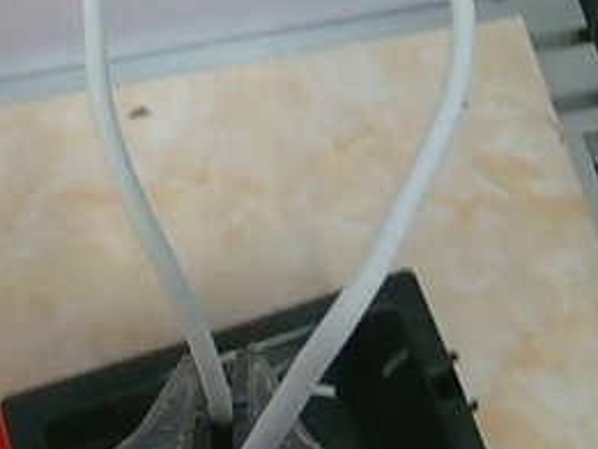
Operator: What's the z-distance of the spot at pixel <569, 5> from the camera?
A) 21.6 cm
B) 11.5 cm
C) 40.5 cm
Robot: C)
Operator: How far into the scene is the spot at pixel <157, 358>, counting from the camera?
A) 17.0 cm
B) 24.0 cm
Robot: B)
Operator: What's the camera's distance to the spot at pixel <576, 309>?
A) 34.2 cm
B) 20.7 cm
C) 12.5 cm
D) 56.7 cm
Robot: A)
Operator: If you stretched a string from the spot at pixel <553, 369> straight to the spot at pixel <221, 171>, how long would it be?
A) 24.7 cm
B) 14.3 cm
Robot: B)
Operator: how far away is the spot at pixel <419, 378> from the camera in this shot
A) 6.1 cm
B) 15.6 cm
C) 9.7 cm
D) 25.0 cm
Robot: D)
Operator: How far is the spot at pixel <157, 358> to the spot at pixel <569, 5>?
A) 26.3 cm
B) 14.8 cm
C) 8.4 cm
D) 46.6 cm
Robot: A)
